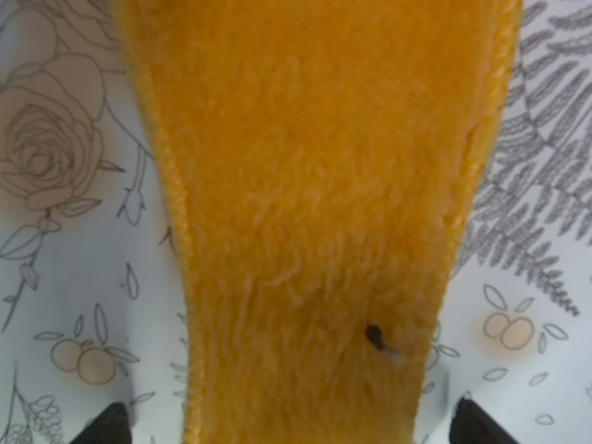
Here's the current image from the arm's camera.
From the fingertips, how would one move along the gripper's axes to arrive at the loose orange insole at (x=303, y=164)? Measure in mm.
Move the gripper 3 millimeters right, 61 millimeters up and 13 millimeters forward.
